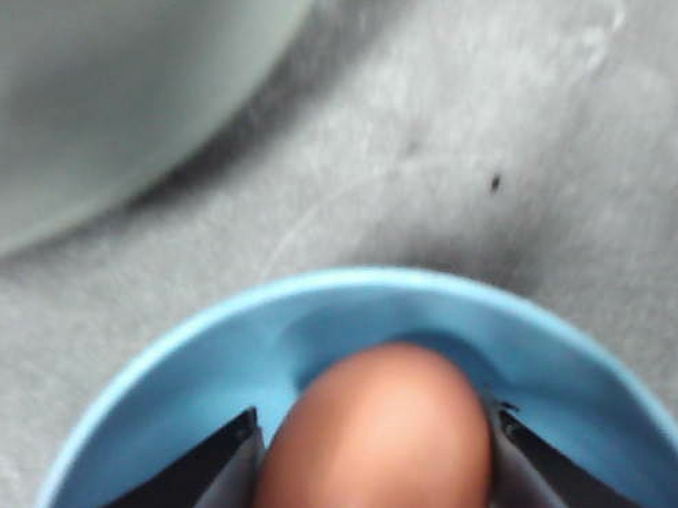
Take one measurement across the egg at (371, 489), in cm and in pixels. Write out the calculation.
True size ≈ 4.2 cm
Endpoints: (255, 489), (489, 489)
Size in the image = 489 - 255 = 234 px
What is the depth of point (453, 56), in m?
0.17
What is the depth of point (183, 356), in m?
0.11
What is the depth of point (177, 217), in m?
0.17
